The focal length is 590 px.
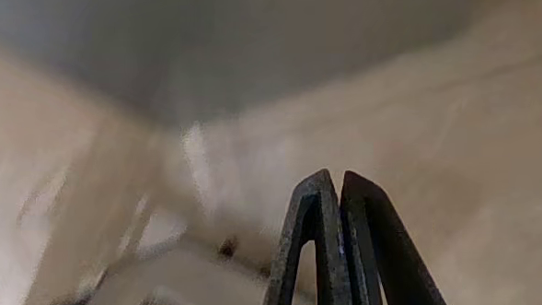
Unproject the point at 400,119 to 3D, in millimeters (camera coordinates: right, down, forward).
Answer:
(231, -57, 1063)

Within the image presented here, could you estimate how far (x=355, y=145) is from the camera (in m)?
1.079

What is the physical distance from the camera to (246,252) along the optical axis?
1.119 m

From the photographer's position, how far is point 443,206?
104.4 cm

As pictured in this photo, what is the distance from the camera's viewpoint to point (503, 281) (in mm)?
1011

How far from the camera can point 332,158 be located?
1083 mm

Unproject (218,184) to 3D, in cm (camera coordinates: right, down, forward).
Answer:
(-9.9, 6.3, 114.3)

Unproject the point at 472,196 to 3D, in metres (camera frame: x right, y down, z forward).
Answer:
(0.354, 0.078, 1.032)

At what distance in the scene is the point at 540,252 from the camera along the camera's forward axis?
0.998m

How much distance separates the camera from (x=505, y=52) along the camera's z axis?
1033 millimetres

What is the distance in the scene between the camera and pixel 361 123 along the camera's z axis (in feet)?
3.536

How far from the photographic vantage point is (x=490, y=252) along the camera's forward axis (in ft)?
3.346
